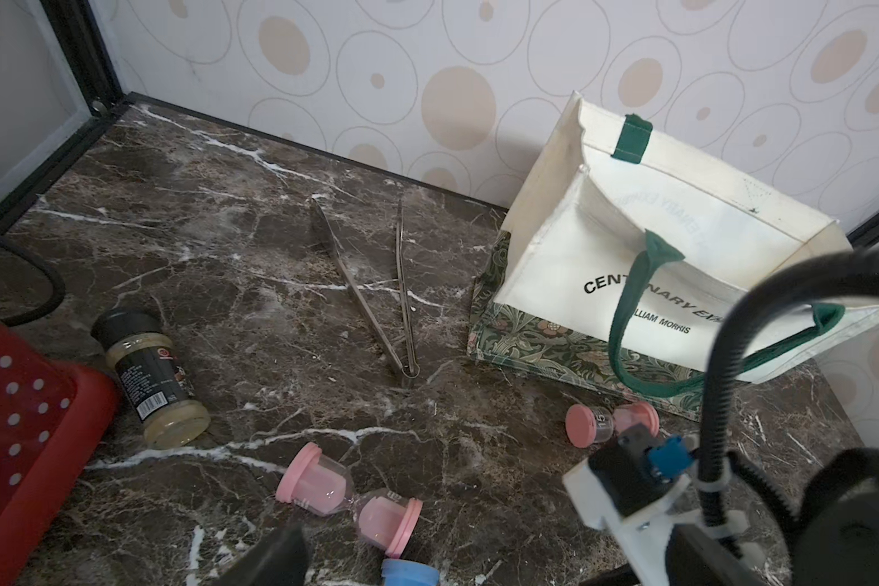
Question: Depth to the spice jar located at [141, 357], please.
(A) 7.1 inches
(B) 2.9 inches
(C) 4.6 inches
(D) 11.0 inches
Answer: D

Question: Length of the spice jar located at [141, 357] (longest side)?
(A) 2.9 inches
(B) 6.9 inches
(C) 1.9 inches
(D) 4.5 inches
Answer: D

